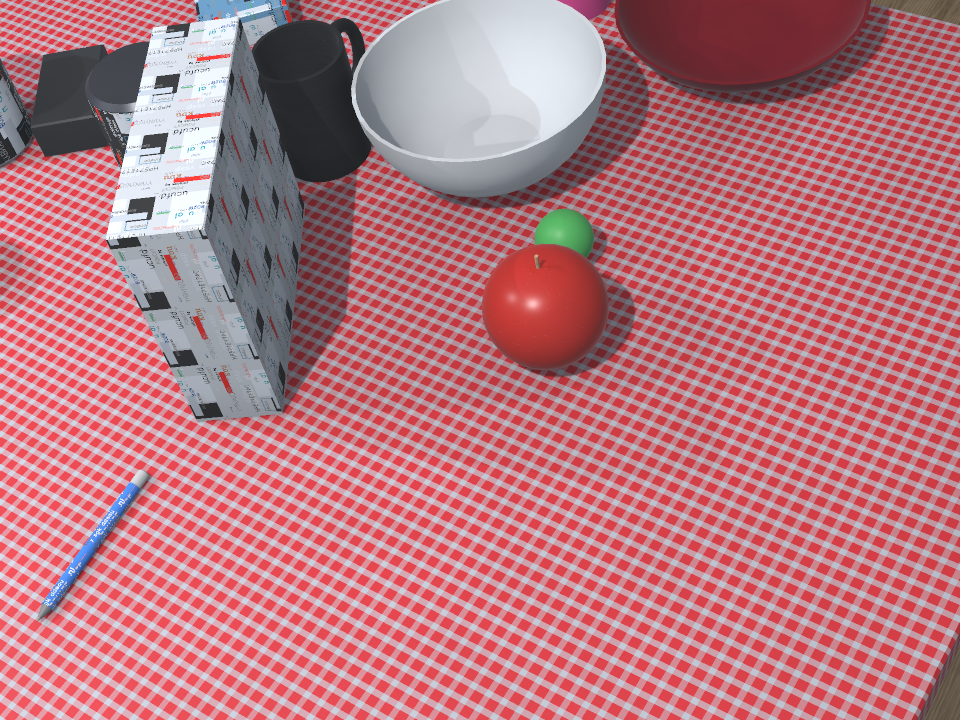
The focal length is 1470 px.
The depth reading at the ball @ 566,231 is 96.5 centimeters.
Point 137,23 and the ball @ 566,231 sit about 48.8 centimeters from each other.
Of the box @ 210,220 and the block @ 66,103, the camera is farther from the block.
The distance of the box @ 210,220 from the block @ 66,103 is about 36.8 centimeters.
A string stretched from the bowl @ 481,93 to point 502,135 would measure 4.4 centimeters.
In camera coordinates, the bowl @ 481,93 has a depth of 110.4 centimeters.
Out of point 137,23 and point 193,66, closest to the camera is point 193,66.
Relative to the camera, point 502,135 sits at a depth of 108.2 centimeters.
